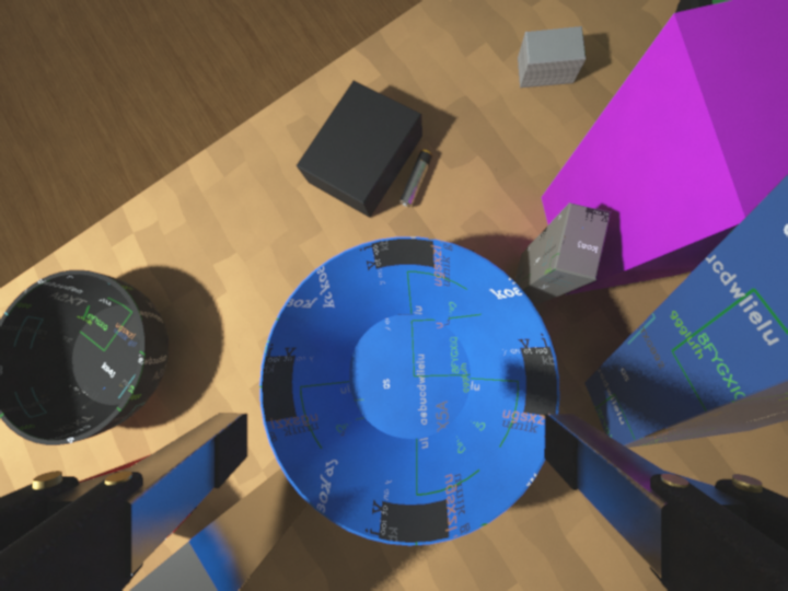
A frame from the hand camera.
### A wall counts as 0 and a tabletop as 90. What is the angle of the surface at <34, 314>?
roughly 10 degrees

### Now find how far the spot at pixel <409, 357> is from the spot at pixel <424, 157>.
roughly 150 millimetres

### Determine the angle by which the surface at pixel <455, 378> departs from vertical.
roughly 90 degrees

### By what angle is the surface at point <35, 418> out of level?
roughly 81 degrees

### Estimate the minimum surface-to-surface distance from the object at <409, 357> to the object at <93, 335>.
roughly 89 millimetres

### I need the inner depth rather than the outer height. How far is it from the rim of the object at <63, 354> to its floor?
roughly 41 millimetres

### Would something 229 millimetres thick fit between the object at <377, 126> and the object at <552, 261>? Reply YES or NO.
NO

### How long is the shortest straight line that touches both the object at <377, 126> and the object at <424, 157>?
roughly 7 millimetres

